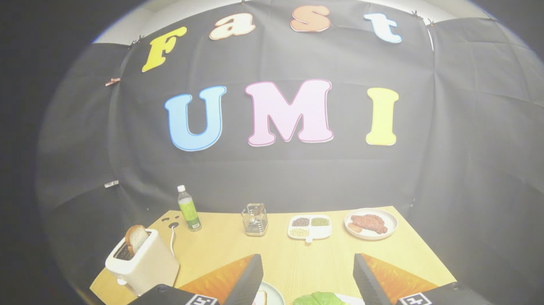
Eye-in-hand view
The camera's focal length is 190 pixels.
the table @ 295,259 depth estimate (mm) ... 467
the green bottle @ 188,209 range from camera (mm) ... 685
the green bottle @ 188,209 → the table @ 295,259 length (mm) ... 475
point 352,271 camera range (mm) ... 369
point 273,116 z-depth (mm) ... 784
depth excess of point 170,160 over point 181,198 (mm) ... 207
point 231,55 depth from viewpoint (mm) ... 773
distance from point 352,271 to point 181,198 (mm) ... 679
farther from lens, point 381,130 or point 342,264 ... point 381,130
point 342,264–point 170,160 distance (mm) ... 928
